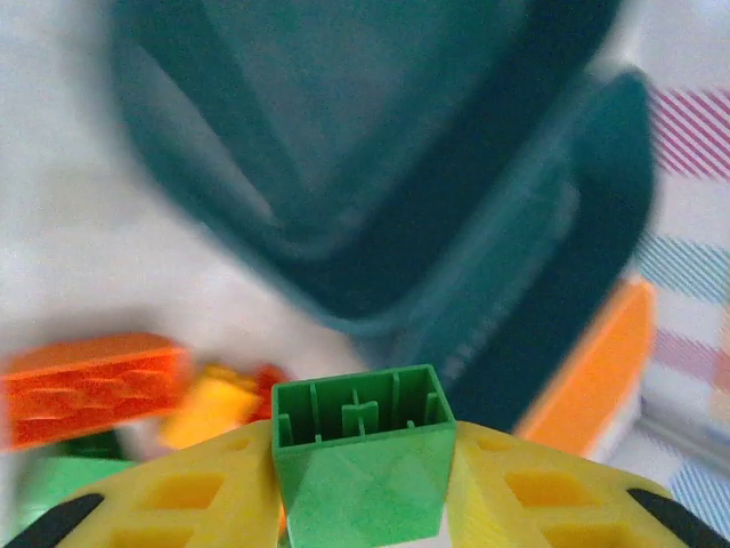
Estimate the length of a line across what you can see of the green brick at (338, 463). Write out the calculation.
Physical size ~ 3.2 cm
Opposite edges: (276, 471), (452, 450)
Size in the image = sqrt((452 - 276)**2 + (471 - 450)**2) = 177 px
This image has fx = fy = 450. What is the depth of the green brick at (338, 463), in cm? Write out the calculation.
Depth = focal length * physical size / size in the image = 450 * 3.2 / 177 = 8.1 cm
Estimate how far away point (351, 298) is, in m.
0.205
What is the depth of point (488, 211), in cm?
21.1
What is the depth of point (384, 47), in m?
0.223
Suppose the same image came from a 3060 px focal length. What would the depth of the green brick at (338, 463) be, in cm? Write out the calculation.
Depth = focal length * physical size / size in the image = 3060 * 3.2 / 177 = 55.3 cm
